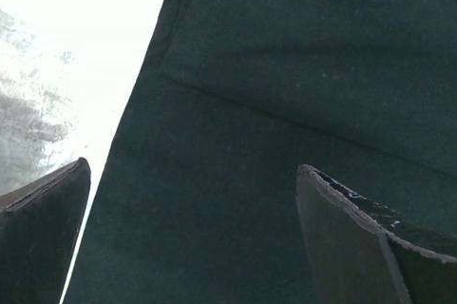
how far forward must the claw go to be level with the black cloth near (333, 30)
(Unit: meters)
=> Roughly 0.116 m ahead of the tips.
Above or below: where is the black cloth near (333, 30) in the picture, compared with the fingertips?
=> In the picture, the black cloth near (333, 30) is above the fingertips.
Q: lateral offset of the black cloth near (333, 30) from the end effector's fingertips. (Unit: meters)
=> 0.085 m to the right or so.
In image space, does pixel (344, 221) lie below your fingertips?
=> Yes.
